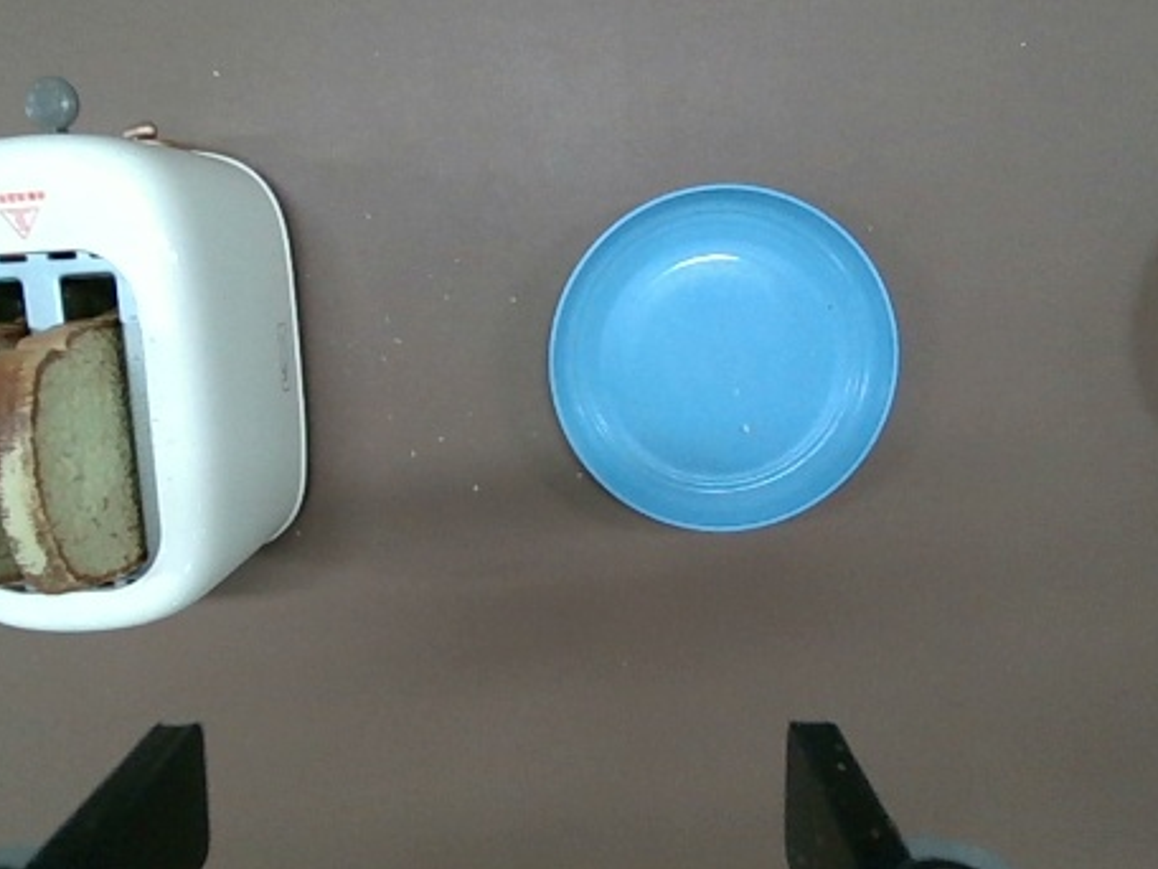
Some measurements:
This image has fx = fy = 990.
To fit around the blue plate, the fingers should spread 198 mm.
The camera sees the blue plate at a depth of 574 mm.
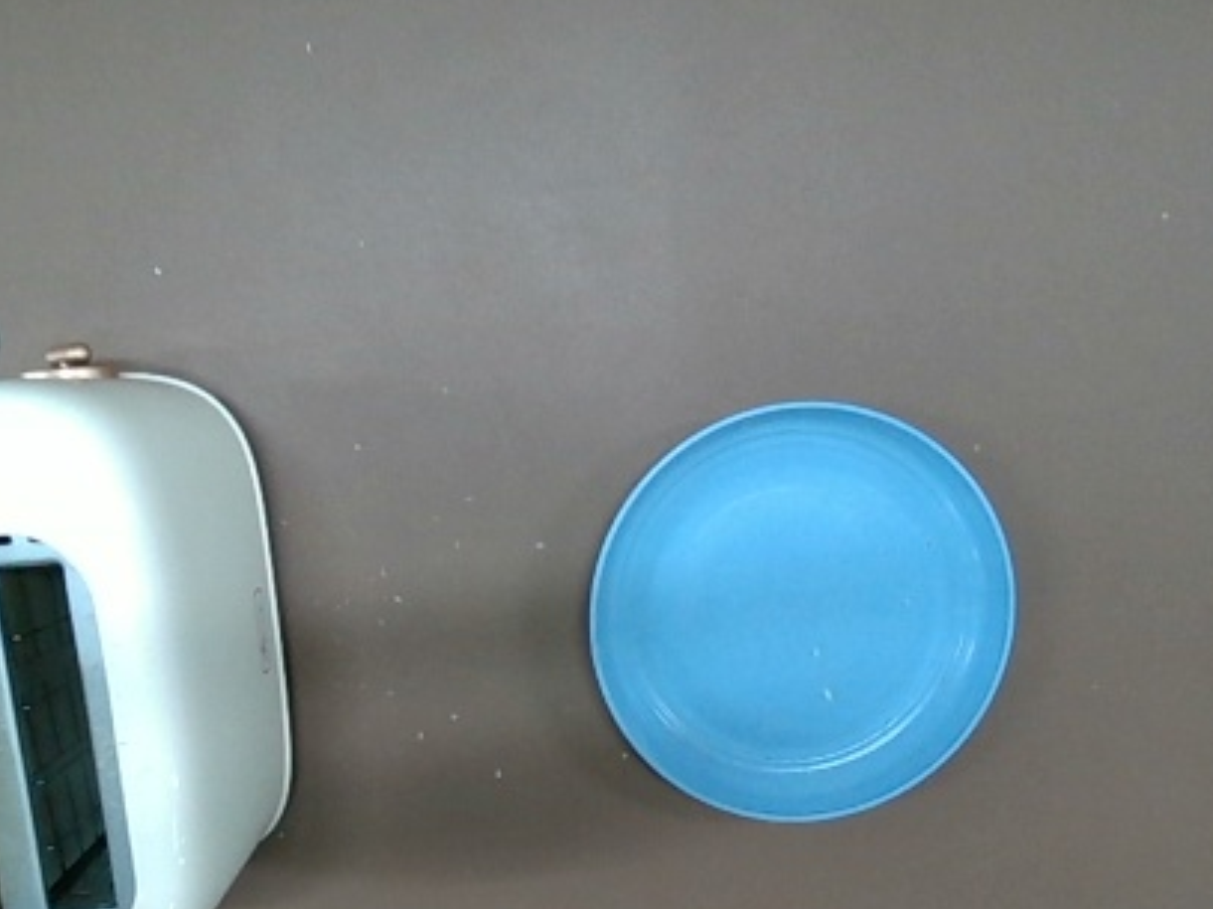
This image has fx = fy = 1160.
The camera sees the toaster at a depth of 386 mm.
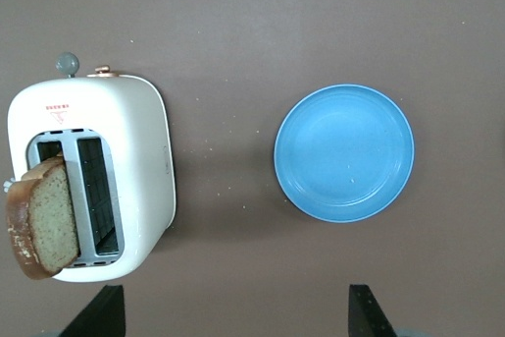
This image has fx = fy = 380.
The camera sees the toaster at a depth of 386 mm.
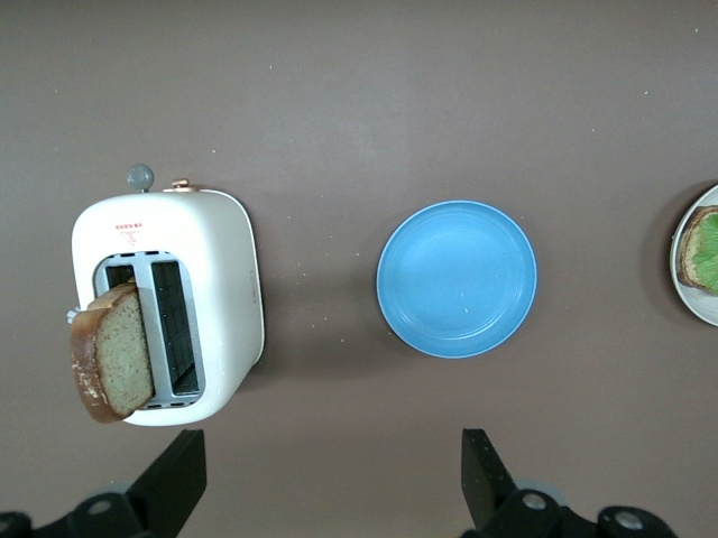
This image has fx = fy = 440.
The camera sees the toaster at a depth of 386 mm.
